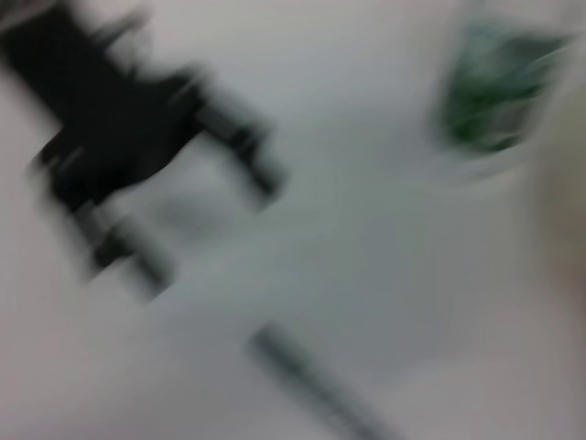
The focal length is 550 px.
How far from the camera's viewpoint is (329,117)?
16.51 inches

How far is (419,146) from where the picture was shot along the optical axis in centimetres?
40.2

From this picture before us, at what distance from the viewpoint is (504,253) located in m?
0.357

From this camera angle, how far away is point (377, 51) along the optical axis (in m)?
0.450

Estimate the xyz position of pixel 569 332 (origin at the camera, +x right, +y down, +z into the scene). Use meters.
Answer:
(0.160, 0.066, 0.331)

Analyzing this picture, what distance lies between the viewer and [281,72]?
444 mm

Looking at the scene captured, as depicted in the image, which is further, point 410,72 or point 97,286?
point 410,72

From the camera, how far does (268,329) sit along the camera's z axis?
1.110 ft

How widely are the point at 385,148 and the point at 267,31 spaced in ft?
0.502

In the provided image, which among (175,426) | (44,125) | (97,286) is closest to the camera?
(175,426)

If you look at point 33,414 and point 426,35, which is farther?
point 426,35

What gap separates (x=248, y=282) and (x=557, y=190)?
0.214 metres

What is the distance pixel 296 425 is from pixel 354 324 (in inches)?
2.67

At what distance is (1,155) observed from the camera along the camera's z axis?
0.414m

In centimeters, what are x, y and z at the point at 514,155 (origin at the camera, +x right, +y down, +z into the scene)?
(15.2, -4.7, 39.4)

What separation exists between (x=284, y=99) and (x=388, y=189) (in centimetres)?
11.3

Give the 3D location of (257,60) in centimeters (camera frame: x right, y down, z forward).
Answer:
(-3.4, -13.0, 45.2)

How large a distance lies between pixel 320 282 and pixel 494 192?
0.136m

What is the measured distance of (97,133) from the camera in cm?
27.2

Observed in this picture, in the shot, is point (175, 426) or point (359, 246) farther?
point (359, 246)

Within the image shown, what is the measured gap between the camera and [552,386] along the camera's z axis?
1.037ft

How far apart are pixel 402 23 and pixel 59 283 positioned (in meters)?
0.332

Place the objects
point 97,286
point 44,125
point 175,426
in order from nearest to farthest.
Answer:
point 175,426
point 97,286
point 44,125
